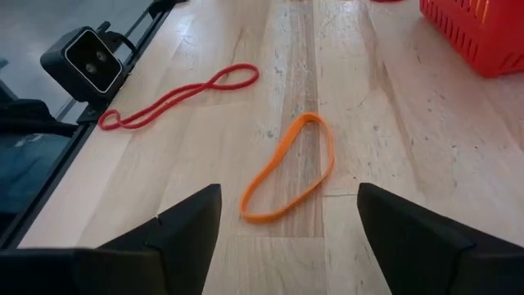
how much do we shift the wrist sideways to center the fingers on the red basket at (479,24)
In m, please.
0.107 right
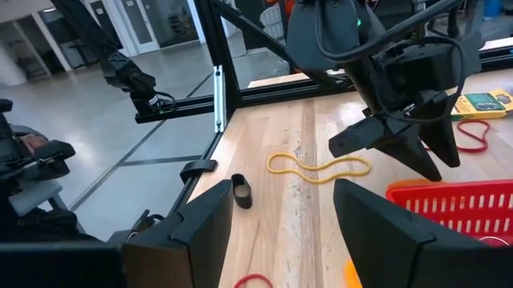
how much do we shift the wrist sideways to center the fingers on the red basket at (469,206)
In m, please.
0.173 right
